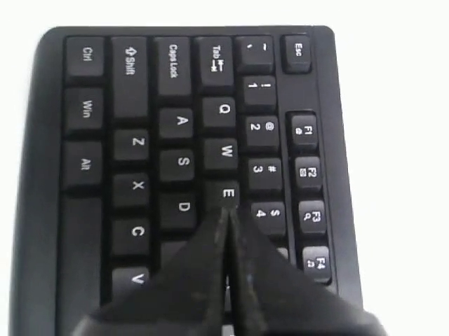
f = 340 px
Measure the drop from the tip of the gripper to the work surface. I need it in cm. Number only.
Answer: 4.1
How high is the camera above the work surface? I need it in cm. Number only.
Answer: 16.5
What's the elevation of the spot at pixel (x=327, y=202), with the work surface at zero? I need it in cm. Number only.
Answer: 1.6
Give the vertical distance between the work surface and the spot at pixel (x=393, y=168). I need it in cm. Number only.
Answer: 0.0
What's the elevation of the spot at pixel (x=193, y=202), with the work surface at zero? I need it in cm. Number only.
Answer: 1.8
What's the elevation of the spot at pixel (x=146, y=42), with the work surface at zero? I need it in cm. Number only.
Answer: 1.6
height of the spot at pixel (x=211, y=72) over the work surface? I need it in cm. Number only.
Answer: 1.7
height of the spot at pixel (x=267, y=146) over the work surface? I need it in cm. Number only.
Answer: 1.7
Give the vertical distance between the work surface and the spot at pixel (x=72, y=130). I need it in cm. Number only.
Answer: 1.6
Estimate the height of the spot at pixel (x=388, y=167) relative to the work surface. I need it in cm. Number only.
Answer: 0.0
